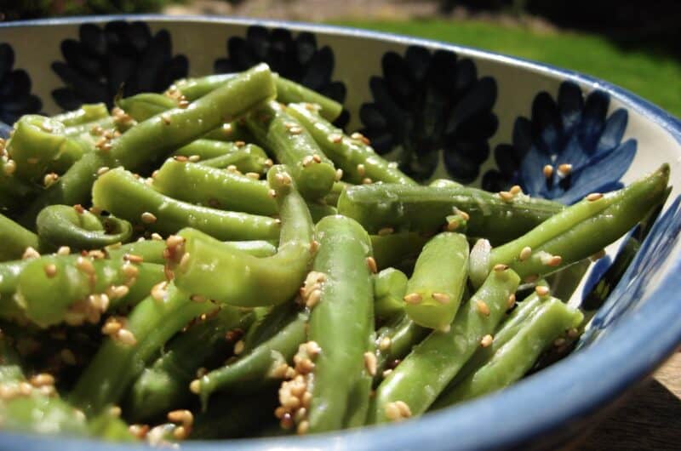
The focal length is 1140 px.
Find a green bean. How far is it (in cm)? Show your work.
Location: (157, 138)
Endpoints: (21, 218), (271, 77)
Apparent span = √((271 − 21)² + (218 − 77)²) = 287 px
Actual span ≈ 6.5 cm
Depth = focal length × actual span / apparent span = 1140 × 6.5 / 287 = 25.8 cm
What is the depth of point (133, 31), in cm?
32.4
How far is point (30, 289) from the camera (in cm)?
20.4
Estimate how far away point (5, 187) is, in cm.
24.7
